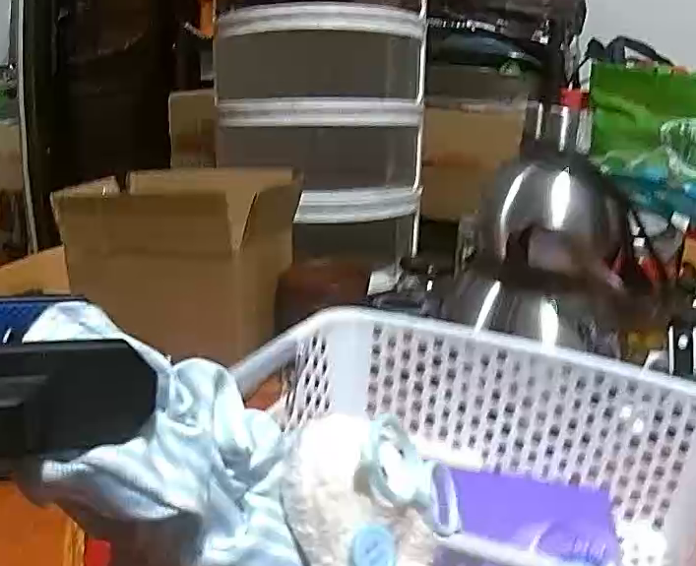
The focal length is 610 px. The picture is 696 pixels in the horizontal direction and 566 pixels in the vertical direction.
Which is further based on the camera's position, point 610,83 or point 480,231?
point 610,83

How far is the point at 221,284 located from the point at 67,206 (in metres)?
0.19

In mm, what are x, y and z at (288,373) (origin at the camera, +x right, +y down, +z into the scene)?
(-38, 58, 388)

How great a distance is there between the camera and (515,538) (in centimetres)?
26.4

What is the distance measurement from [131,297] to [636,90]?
0.93 metres

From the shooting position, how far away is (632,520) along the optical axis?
1.219ft

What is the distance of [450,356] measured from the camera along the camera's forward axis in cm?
42.1

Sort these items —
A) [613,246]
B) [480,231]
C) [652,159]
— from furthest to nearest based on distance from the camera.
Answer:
[652,159] > [480,231] > [613,246]

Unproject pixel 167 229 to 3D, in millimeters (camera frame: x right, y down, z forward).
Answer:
(-157, -52, 520)

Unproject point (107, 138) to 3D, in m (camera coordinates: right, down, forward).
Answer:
(-0.488, -0.324, 1.174)

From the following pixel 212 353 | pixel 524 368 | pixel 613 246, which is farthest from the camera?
pixel 212 353

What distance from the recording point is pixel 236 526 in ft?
0.39

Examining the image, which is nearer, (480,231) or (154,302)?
(480,231)

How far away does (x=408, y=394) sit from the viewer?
0.44 metres

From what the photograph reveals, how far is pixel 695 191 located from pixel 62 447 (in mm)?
1069

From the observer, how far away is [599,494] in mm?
303

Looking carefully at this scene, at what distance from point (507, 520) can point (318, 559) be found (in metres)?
0.19

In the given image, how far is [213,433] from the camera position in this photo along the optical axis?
118 mm

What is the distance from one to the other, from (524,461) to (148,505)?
0.35 metres

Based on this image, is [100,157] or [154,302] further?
[100,157]

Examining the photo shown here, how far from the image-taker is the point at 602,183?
1.402 feet

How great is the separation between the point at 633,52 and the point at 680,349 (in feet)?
2.97

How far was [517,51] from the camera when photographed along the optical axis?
93.7 centimetres
